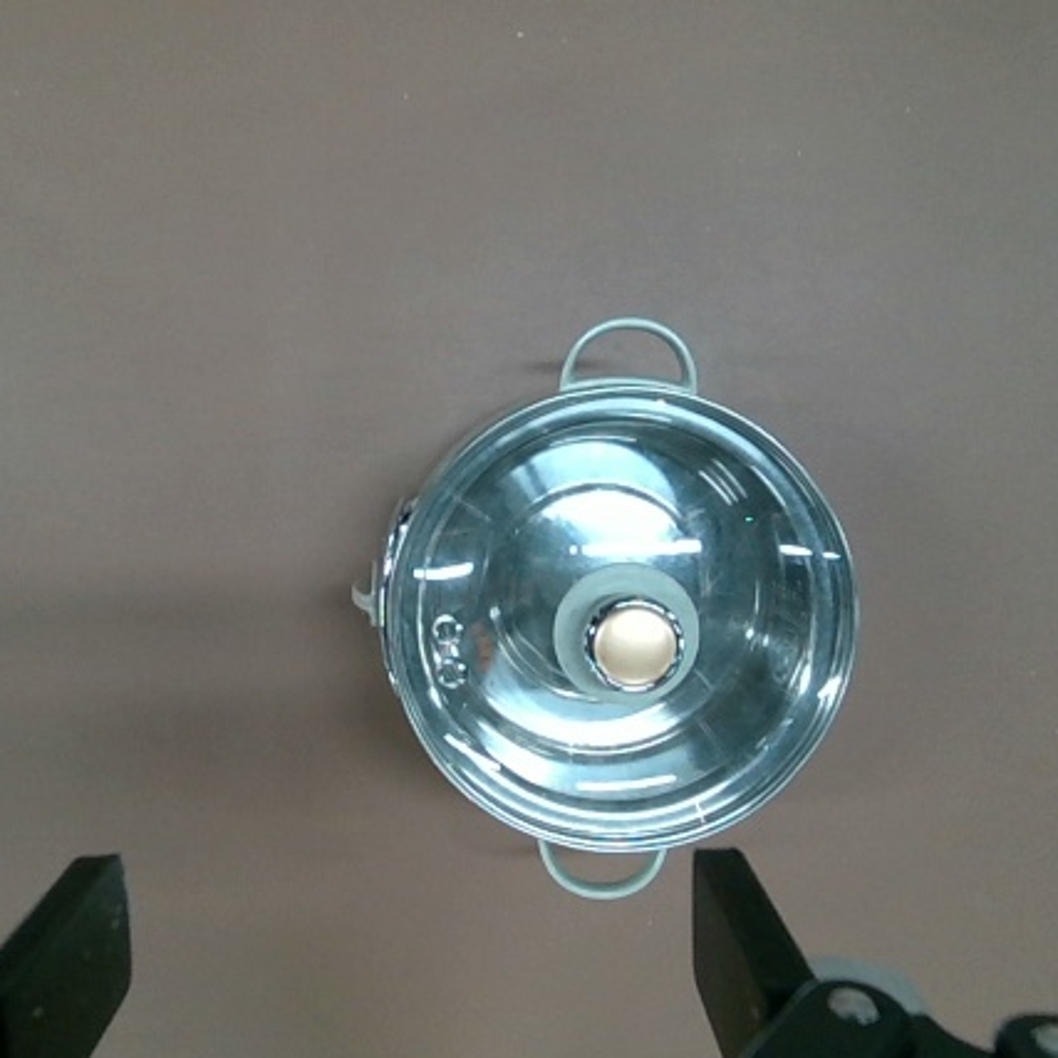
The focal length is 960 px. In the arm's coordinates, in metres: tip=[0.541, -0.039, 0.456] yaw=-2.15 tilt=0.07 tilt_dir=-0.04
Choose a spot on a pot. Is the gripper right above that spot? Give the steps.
Pot: at (608, 600)
Spot straight below the gripper: (473, 585)
Error right in the image ~ 0.066 m
Error up in the image ~ 0.003 m
Image right, in the arm's axes = (cos(yaw), sin(yaw)) = (cos(-2.15), sin(-2.15)) = (-0.547, -0.837)
Image up, in the arm's axes = (-sin(yaw), cos(yaw)) = (0.837, -0.547)
Move = error right * image right + error up * image up = 0.066 * (-0.547, -0.837) + 0.003 * (0.837, -0.547) = (-0.034, -0.057) m
Goal = tip + move = (0.541, -0.039) + (-0.034, -0.057) = (0.507, -0.096) m
Length of the move = sqrt((-0.034)**2 + (-0.057)**2) = 0.066 m
Lined up (within 0.02 m)? 0.066 >= 0.02, so no
